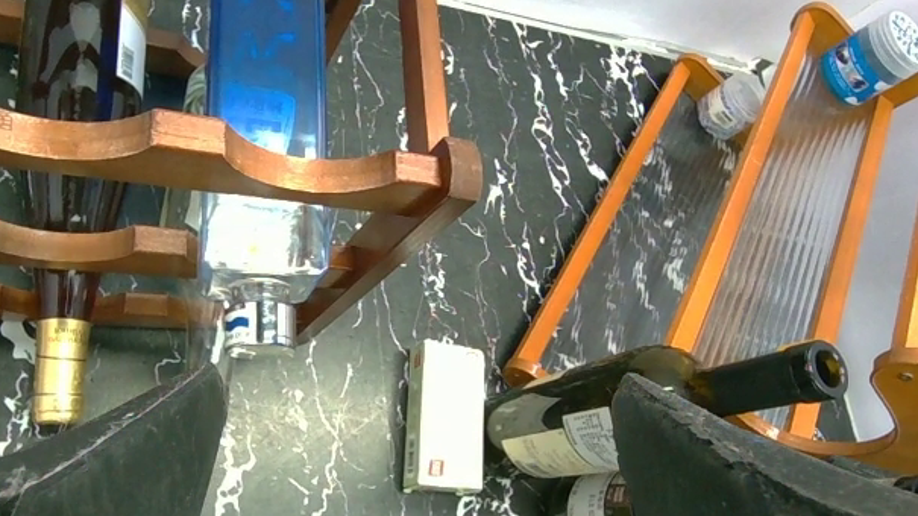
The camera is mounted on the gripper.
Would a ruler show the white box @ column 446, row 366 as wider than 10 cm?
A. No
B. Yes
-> A
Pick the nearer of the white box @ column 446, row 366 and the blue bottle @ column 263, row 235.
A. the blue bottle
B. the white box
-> A
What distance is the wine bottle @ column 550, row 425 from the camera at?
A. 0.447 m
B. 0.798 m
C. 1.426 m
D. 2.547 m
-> A
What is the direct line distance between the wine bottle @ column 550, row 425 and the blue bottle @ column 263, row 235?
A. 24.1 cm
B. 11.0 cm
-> A
